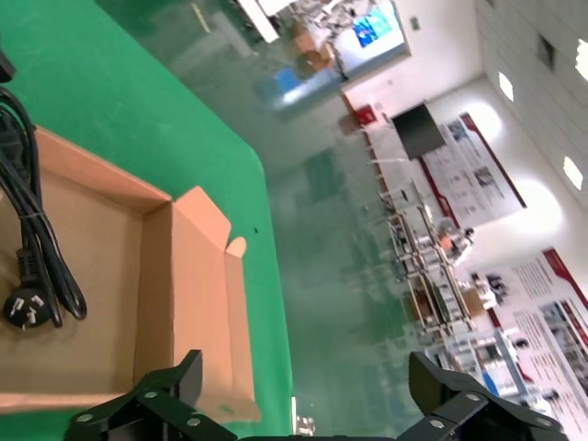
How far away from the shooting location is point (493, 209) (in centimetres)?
515.9

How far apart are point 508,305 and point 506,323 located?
24.7 cm

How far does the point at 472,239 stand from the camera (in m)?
5.042

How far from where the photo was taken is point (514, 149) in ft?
17.827

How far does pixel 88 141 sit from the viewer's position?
1.519 ft

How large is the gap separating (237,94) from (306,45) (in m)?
3.494

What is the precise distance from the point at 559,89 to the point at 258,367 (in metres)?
5.465

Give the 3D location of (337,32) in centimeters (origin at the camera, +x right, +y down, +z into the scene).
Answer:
(73.7, -334.7, 631.2)

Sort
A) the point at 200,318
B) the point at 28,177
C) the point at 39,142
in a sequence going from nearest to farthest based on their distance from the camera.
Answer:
the point at 28,177 < the point at 39,142 < the point at 200,318

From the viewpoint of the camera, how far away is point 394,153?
6.355 metres

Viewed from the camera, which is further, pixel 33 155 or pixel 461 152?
pixel 461 152

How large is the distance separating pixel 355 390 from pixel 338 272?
106.7 cm

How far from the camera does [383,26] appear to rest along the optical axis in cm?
628.3

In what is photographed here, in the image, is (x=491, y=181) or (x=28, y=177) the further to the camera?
(x=491, y=181)

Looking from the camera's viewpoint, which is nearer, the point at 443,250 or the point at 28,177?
the point at 28,177

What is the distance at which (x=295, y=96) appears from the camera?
15.491 feet

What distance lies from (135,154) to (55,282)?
265 mm

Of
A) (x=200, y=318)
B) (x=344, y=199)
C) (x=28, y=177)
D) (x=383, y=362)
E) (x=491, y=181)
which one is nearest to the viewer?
(x=28, y=177)

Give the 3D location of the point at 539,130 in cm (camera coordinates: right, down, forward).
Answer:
(351.6, -131.7, 513.4)

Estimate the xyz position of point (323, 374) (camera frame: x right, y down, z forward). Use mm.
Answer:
(186, 1014, 2389)

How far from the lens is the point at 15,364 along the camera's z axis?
0.298 meters

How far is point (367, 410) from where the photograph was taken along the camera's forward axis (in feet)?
8.944

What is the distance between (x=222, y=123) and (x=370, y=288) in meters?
3.512
